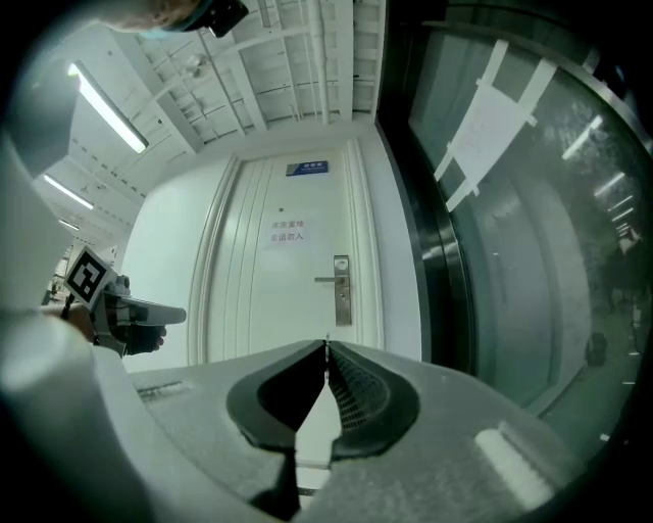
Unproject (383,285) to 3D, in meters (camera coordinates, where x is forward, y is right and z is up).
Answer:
(0.669, 0.251, -0.115)

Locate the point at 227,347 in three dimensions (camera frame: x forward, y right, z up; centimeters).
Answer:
(67.0, -53.3, -46.6)

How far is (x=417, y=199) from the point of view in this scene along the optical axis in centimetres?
70.5

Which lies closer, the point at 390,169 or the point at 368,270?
the point at 368,270

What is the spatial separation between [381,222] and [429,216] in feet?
0.806

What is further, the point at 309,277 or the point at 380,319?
the point at 309,277

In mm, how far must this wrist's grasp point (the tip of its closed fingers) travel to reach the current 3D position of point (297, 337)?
654

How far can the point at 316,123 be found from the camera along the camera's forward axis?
112.3cm

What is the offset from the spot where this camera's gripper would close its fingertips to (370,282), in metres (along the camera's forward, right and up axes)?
(0.558, 0.199, -0.046)

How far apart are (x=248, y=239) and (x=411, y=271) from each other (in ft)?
2.935

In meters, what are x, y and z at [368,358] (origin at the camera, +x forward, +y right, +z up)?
(0.076, 0.023, -0.055)

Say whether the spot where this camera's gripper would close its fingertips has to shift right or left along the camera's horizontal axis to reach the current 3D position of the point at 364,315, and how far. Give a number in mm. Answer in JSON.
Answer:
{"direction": "right", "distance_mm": 167}

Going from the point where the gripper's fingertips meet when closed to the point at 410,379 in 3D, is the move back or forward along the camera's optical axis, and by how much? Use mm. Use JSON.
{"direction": "back", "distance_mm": 55}

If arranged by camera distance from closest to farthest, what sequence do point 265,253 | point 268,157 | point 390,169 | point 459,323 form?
point 459,323 < point 265,253 < point 390,169 < point 268,157

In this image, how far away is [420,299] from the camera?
622mm

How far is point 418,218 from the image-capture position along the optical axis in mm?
676

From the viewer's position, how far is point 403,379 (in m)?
0.053

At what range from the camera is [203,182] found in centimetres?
101.6

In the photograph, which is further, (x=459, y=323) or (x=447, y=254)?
(x=447, y=254)

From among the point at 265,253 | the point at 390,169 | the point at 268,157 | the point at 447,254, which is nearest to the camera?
the point at 447,254

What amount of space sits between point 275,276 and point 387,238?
0.592 m

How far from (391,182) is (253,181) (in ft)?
3.077

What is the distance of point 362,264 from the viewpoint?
699 mm

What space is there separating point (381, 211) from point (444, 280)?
0.461 metres

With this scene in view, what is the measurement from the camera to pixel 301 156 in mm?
1010

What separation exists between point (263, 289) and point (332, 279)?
35.7 cm

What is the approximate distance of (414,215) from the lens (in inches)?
26.86
